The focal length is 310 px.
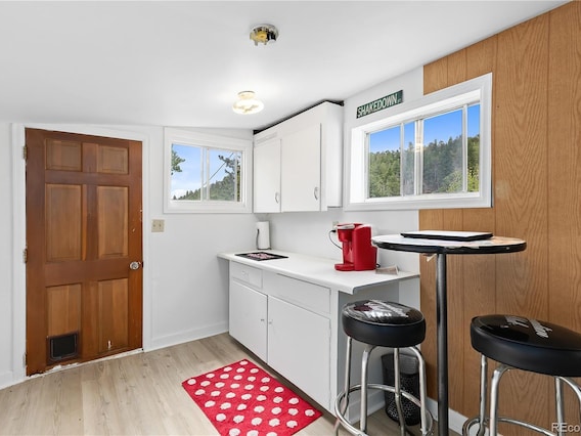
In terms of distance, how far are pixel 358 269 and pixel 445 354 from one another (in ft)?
2.66

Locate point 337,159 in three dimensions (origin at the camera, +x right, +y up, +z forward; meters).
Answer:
(0.37, 0.47, 2.47)

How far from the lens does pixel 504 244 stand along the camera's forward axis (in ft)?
3.82

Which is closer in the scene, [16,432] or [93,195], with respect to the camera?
[16,432]

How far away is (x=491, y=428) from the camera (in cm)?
111

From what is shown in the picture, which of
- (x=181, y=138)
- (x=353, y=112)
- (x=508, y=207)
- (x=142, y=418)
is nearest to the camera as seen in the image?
(x=508, y=207)

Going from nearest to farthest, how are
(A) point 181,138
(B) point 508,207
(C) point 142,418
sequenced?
(B) point 508,207
(C) point 142,418
(A) point 181,138

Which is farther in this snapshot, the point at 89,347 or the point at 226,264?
the point at 226,264

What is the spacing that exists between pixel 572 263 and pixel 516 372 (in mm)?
608

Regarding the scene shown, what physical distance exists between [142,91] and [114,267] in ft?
4.98

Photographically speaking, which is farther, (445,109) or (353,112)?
(353,112)

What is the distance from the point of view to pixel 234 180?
11.2 feet

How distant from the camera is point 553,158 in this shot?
1437 mm

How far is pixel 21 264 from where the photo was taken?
2.36 m

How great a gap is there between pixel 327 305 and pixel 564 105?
152 centimetres

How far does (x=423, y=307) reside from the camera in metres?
1.97

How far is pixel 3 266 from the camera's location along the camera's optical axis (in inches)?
91.0

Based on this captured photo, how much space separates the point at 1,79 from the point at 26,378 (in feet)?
6.96

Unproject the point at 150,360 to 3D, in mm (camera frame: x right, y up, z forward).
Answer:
(-1197, -1223, 2670)

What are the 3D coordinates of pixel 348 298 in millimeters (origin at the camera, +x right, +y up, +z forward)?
(349, -486, 1886)

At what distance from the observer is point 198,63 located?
5.67 ft

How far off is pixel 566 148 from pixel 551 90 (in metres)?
0.28

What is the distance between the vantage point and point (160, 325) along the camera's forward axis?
9.59 ft
